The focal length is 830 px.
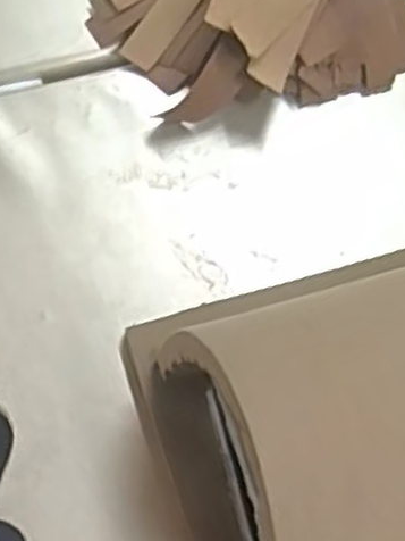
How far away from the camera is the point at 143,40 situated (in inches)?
15.58

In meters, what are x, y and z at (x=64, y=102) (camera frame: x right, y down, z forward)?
(-0.065, -0.078, 0.384)

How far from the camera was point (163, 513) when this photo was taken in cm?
31.7

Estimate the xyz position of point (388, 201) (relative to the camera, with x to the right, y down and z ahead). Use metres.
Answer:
(0.082, -0.030, 0.382)

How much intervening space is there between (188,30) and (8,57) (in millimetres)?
88

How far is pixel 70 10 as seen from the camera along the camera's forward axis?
40.7 centimetres

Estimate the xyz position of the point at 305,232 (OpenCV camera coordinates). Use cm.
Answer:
(4.4, -1.6, 37.1)

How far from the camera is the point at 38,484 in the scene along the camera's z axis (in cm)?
31.5

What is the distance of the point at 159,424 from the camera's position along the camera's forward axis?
325 millimetres

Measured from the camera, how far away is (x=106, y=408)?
1.082 feet

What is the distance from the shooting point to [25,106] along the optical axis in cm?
38.1

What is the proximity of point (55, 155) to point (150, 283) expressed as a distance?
75 millimetres

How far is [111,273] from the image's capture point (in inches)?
13.96

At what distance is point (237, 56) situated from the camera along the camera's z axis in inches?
14.65

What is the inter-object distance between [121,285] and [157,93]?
0.316 feet
